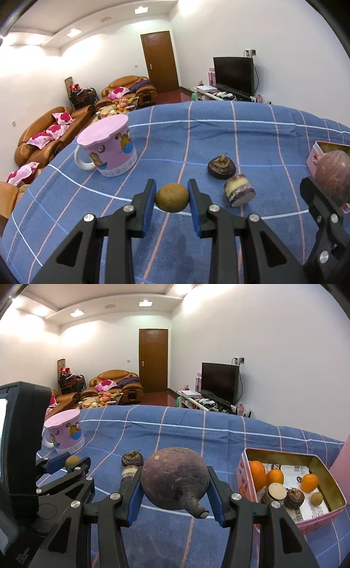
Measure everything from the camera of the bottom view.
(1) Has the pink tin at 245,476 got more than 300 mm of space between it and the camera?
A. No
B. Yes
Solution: A. No
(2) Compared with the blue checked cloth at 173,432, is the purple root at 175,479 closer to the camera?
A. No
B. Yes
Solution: B. Yes
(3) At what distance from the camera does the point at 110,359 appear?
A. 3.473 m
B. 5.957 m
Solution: A. 3.473 m
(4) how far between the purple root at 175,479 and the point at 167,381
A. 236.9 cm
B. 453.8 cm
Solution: B. 453.8 cm
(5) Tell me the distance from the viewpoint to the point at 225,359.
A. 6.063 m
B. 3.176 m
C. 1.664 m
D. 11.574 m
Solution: C. 1.664 m
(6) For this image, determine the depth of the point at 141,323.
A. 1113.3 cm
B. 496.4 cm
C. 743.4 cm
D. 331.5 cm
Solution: D. 331.5 cm
